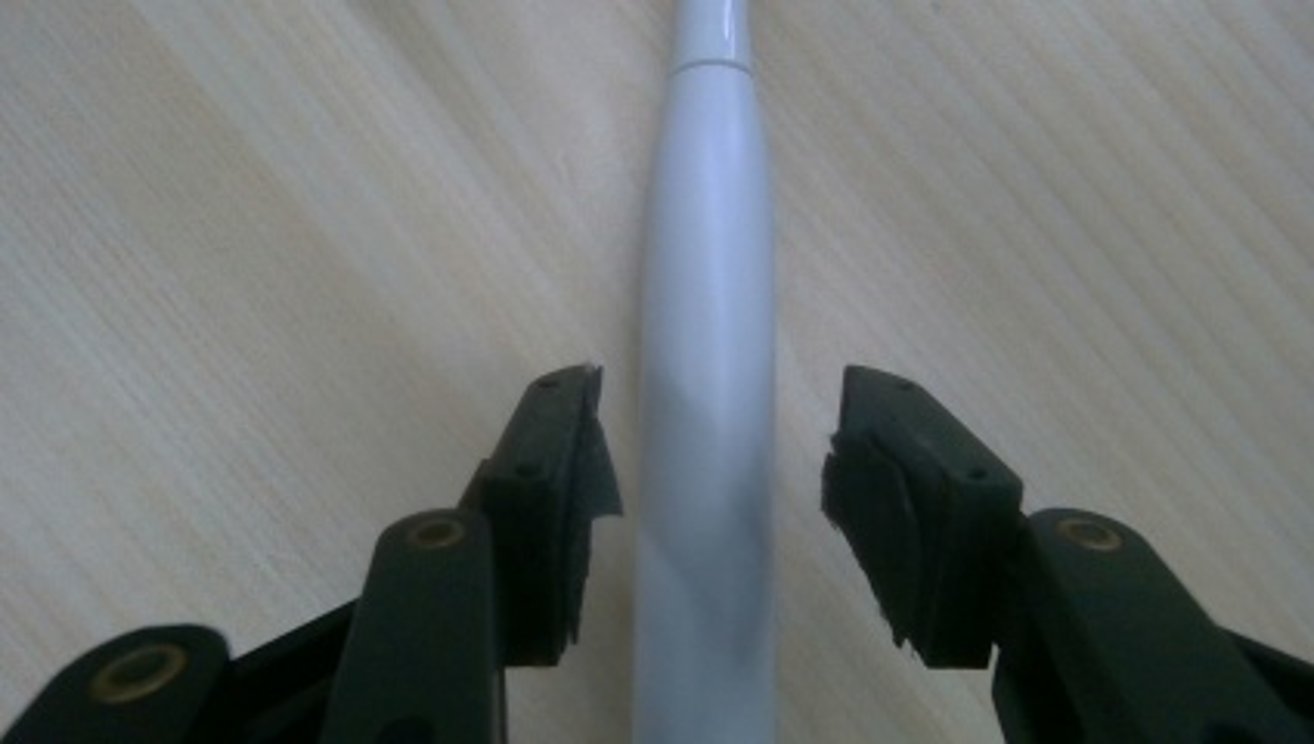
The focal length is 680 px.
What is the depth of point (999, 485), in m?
0.07
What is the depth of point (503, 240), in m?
0.14
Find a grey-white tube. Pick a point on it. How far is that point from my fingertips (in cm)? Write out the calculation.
Where the fingertips would meet: at (709, 411), depth ≈ 11.2 cm
Grey-white tube: at (705, 612), depth ≈ 11.4 cm
Ahead = object depth - fingertip depth = 11.4 - 11.2 = 0.2 cm
Right of the fingertips ≈ -0.1 cm
Down from the fingertips ≈ 3.4 cm
Total distance = sqrt(ahead^2 + right^2 + down^2) = sqrt(0.2^2 + (-0.1)^2 + 3.4^2) = 3.4 cm
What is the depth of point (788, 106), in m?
0.14
